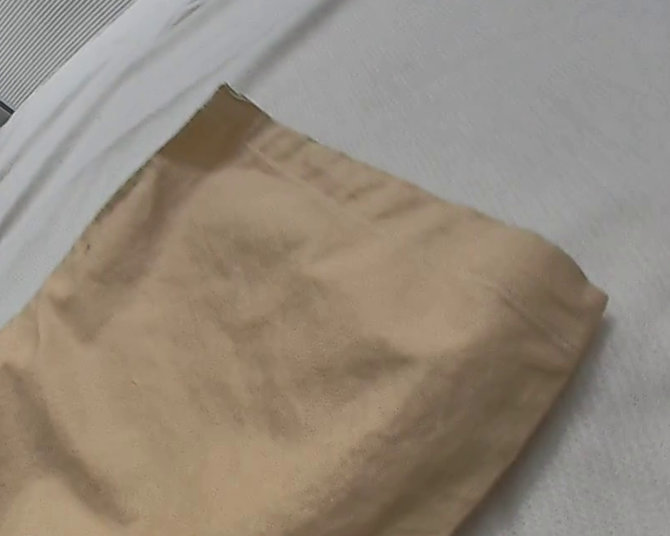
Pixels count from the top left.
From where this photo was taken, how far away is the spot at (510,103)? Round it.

18 centimetres.

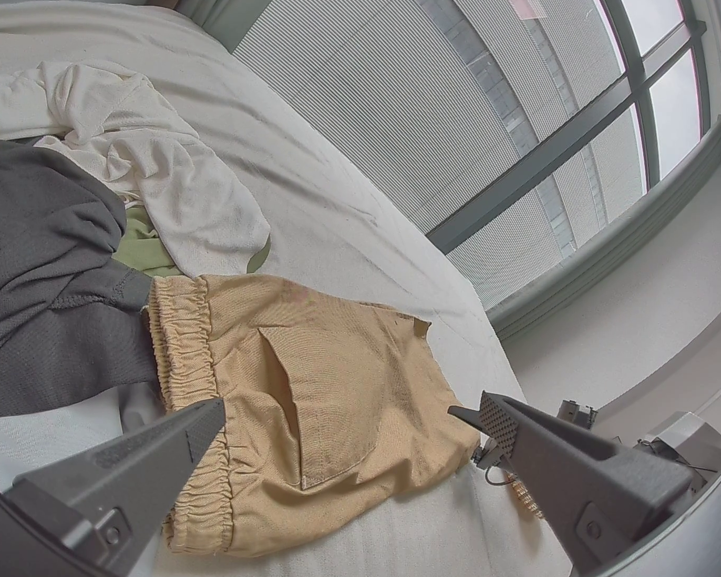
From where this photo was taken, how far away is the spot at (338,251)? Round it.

46 centimetres.

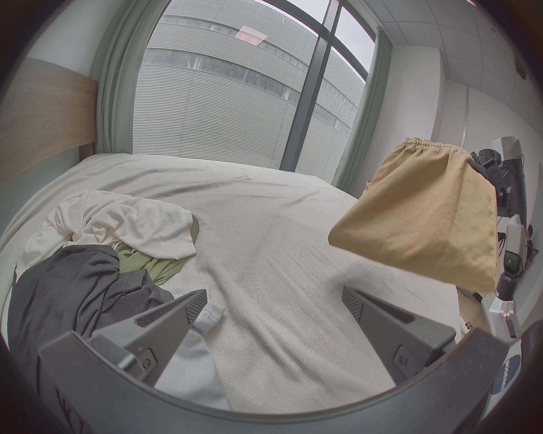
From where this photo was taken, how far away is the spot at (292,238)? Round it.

35 centimetres.

